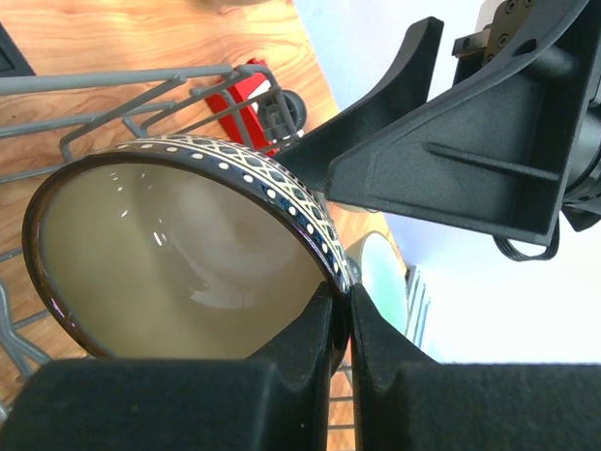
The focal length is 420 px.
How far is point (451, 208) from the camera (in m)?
0.14
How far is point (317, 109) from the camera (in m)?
0.52
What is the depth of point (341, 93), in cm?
60.5
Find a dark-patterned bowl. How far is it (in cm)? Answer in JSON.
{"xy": [167, 261], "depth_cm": 18.0}
